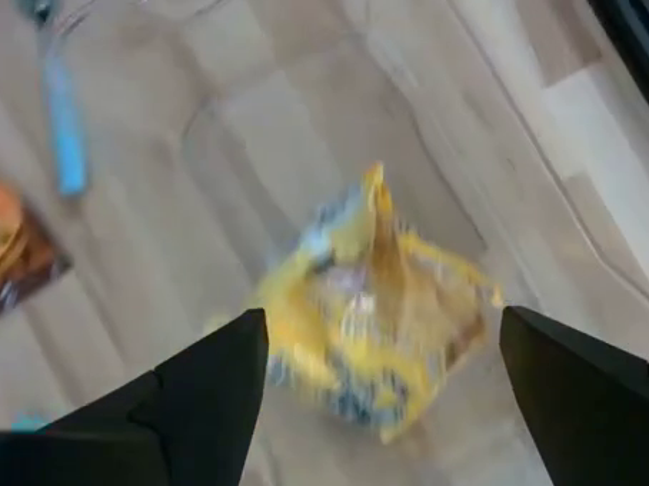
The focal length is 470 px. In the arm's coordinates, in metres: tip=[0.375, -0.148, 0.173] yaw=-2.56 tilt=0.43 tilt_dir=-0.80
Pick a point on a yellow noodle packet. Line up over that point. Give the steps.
Yellow noodle packet: pixel (372, 299)
Where the gripper would land: (394, 308)
Gap right in the image ~ -0.010 m
Gap up in the image ~ 0.004 m
Image right, in the arm's axes = (cos(yaw), sin(yaw)) = (cos(-2.56), sin(-2.56)) = (-0.836, -0.549)
Image up, in the arm's axes = (-sin(yaw), cos(yaw)) = (0.549, -0.836)
Move = gap right * image right + gap up * image up = -0.010 * (-0.836, -0.549) + 0.004 * (0.549, -0.836) = (0.011, 0.002) m
Goal = tip + move = (0.375, -0.148) + (0.011, 0.002) = (0.386, -0.146) m
Length of the move = sqrt(0.011**2 + 0.002**2) = 0.011 m
Already lined up (within 0.02 m)? 0.011 < 0.02, so yes
